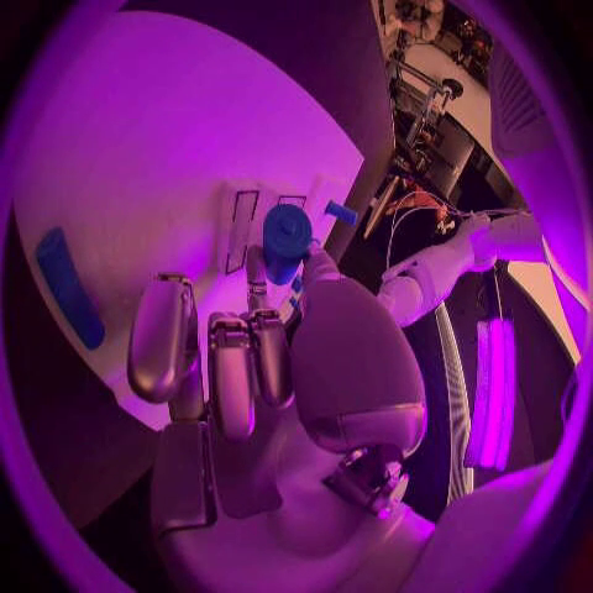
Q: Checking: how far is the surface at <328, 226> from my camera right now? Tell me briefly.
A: The camera is separated from the surface at <328, 226> by 11.8in.
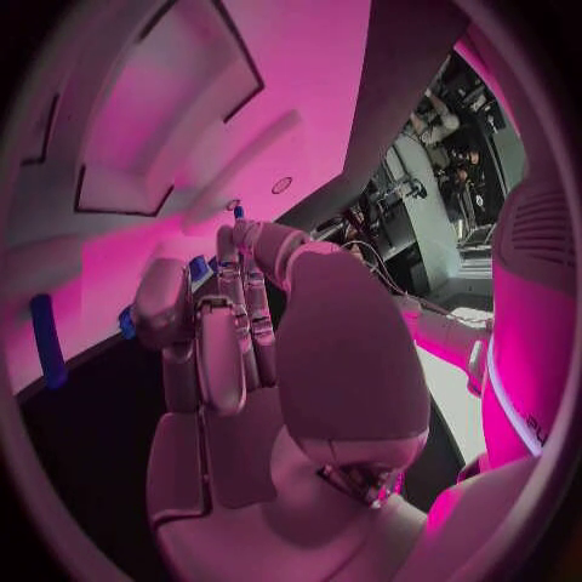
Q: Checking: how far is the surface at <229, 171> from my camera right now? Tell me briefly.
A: The camera is separated from the surface at <229, 171> by 3.6in.
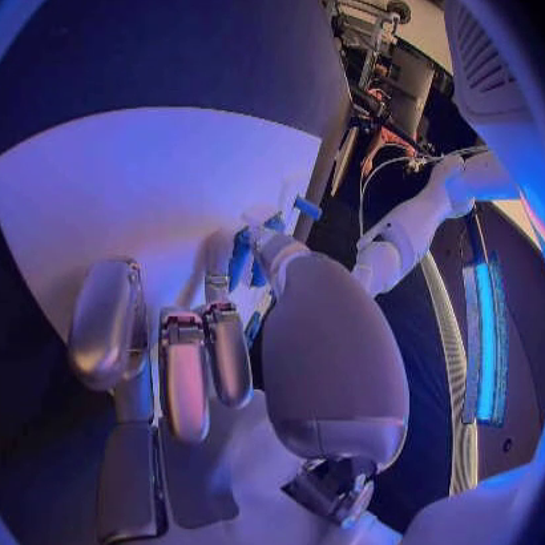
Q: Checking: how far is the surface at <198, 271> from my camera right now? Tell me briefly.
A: The camera is separated from the surface at <198, 271> by 4.8in.
